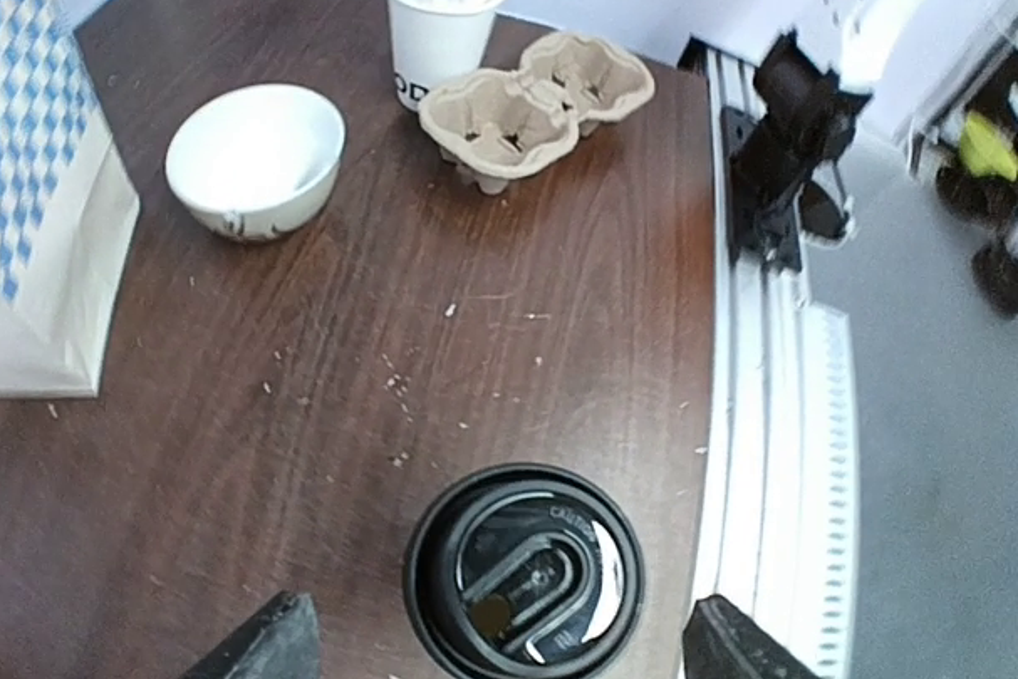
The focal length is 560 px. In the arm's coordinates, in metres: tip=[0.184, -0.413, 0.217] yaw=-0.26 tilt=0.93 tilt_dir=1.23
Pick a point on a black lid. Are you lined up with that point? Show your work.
Black lid: at (524, 589)
Spot straight below the gripper: (475, 624)
Offset right in the picture ≈ 0.017 m
Offset up in the picture ≈ 0.012 m
Picture right, in the arm's axes = (cos(yaw), sin(yaw)) = (cos(-0.26), sin(-0.26)) = (0.966, -0.257)
Picture up, in the arm's axes = (-sin(yaw), cos(yaw)) = (0.257, 0.966)
Move = offset right × picture right + offset up × picture up = 0.017 × (0.966, -0.257) + 0.012 × (0.257, 0.966) = (0.020, 0.007) m
New position = tip + move = (0.184, -0.413) + (0.020, 0.007) = (0.204, -0.406) m
Distance to move = √(0.020² + 0.007²) = 0.021 m
Lined up (within 0.02 m)? 0.021 ≥ 0.02, so no
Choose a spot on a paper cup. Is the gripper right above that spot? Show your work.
Paper cup: at (438, 42)
Spot straight below the gripper: (475, 624)
Offset right in the picture ≈ -0.035 m
Offset up in the picture ≈ 0.364 m
Picture right, in the arm's axes = (cos(yaw), sin(yaw)) = (cos(-0.26), sin(-0.26)) = (0.966, -0.257)
Picture up, in the arm's axes = (-sin(yaw), cos(yaw)) = (0.257, 0.966)
Move = offset right × picture right + offset up × picture up = -0.035 × (0.966, -0.257) + 0.364 × (0.257, 0.966) = (0.060, 0.361) m
New position = tip + move = (0.184, -0.413) + (0.060, 0.361) = (0.244, -0.052) m
Distance to move = √(0.060² + 0.361²) = 0.366 m
Lined up (within 0.02 m)? 0.366 ≥ 0.02, so no
